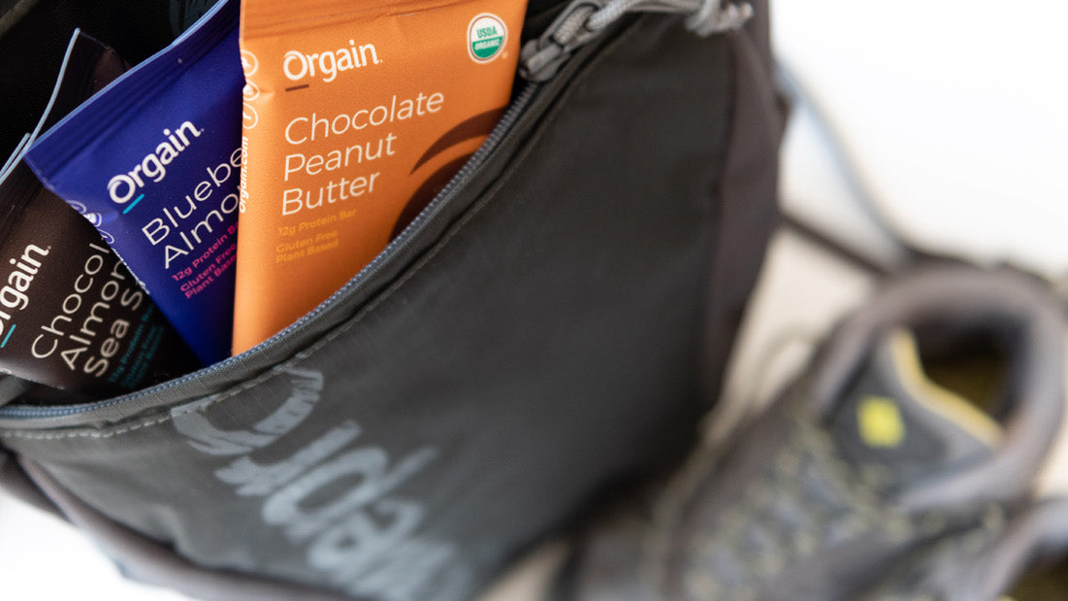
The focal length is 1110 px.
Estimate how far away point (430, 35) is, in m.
0.21
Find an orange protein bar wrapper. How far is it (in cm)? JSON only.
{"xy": [361, 115], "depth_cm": 21.1}
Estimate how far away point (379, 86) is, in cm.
20.9
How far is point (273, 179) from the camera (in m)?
0.21
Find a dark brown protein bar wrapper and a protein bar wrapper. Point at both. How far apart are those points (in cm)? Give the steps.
Dark brown protein bar wrapper: at (42, 280), depth ≈ 20.5 cm
Protein bar wrapper: at (169, 162), depth ≈ 20.4 cm
Gap in the image plane ≈ 3.2 cm
Depth gap = 20.5 - 20.4 = 0.1 cm
Straight-line distance = √(gap in the image plane² + depth gap²) = √(3.2² + 0.1²) = 3.2 cm
